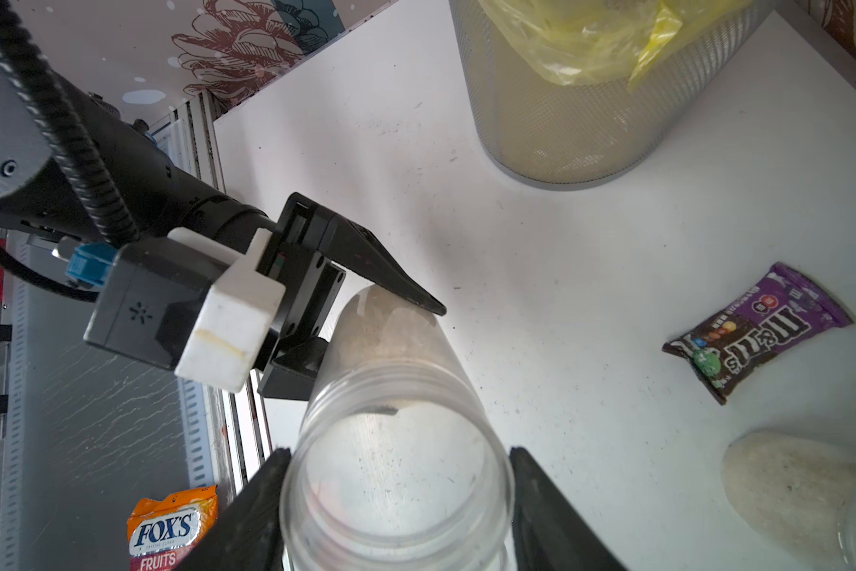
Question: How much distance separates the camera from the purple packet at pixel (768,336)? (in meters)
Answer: About 0.269m

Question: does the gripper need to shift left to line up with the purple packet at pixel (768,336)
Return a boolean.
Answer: False

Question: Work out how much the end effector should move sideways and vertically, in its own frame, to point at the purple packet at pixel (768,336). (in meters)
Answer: Right 0.309m, then down 0.071m

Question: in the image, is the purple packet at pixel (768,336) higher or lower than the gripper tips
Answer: Higher

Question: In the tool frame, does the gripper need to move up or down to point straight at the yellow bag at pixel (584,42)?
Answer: Up

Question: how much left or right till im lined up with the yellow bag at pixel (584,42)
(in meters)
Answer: Right 0.100m

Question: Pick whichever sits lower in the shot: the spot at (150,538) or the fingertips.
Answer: The spot at (150,538)

